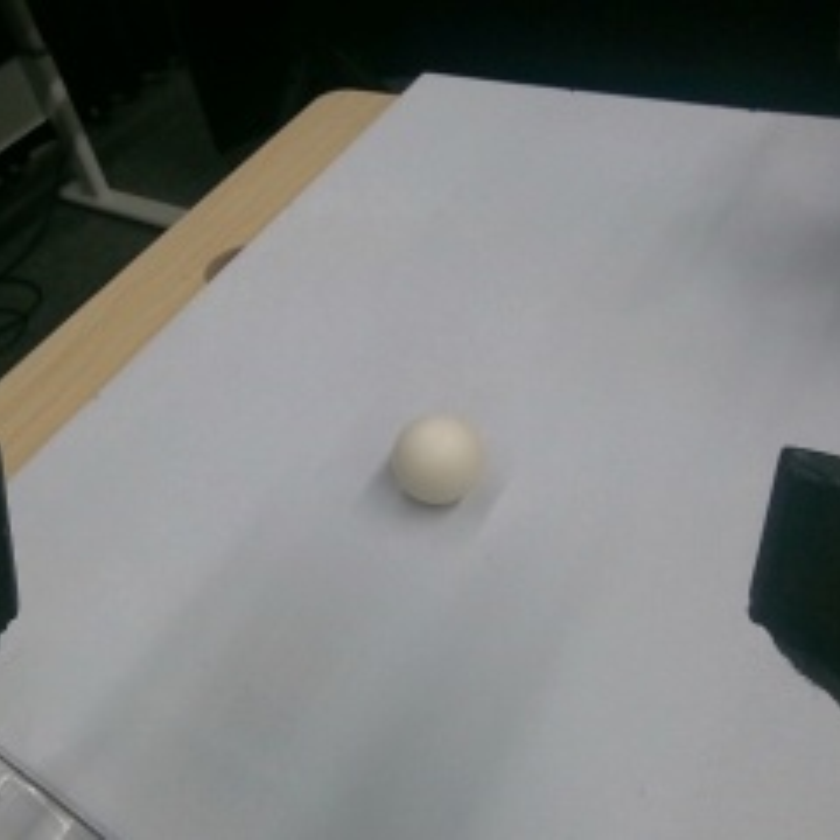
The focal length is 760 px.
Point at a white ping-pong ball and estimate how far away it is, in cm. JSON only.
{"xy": [435, 449], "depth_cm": 33.0}
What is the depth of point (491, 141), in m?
0.54
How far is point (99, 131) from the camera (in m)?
2.23
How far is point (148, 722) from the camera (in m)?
0.31
